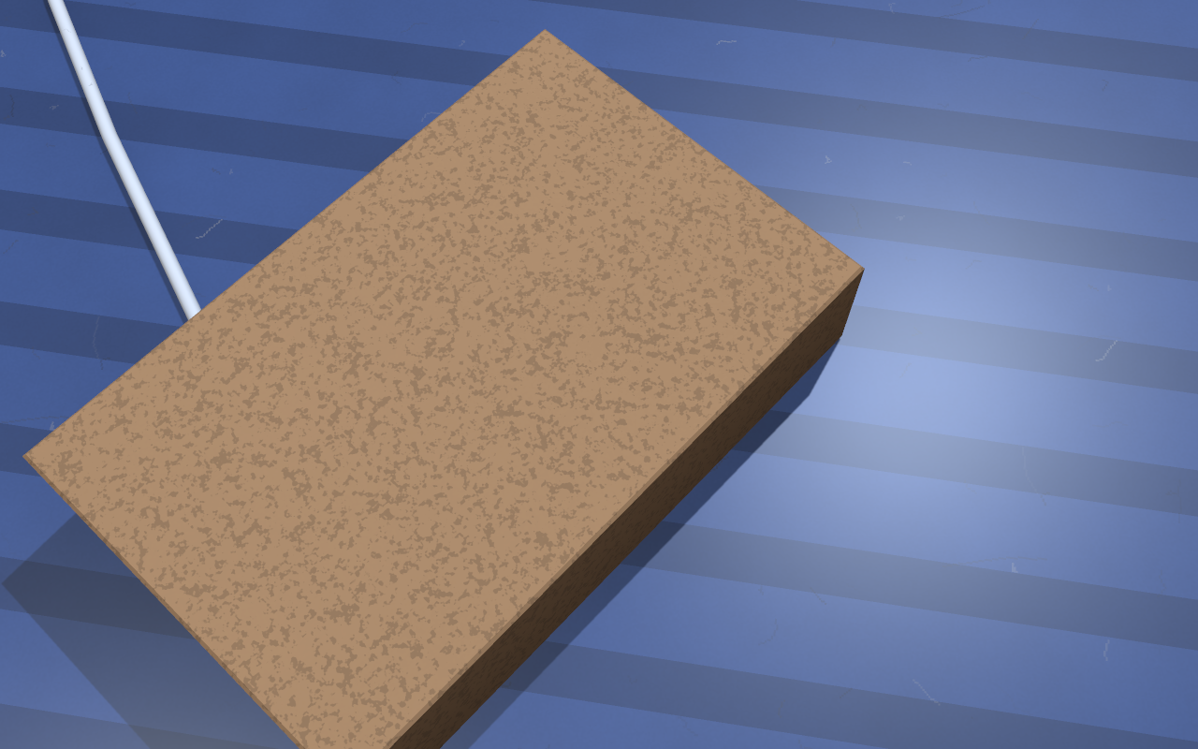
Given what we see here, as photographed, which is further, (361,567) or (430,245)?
(430,245)

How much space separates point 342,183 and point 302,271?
2.33 inches

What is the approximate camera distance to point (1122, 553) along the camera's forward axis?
12.49 inches

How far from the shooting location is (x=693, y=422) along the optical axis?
29.4 centimetres

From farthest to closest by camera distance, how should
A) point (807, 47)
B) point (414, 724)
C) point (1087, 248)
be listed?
point (807, 47) > point (1087, 248) > point (414, 724)

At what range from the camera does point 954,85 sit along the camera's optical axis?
37.8 centimetres

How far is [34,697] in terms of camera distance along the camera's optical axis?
302 mm

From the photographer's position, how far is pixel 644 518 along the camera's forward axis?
30.4 cm

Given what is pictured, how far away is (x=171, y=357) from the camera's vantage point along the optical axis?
301mm

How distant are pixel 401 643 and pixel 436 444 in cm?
4.4

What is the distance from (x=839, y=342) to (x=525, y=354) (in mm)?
87

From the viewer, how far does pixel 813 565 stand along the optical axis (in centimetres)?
31.6

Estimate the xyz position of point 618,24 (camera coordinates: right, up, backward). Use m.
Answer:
(0.005, 0.100, -0.387)

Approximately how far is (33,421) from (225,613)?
0.092m

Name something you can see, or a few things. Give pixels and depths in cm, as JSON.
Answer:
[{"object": "box", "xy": [451, 403], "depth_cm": 29.6}]

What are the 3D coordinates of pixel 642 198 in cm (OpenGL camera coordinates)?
(1.0, 4.2, -32.0)

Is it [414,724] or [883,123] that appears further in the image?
[883,123]

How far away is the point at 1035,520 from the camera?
0.321 meters
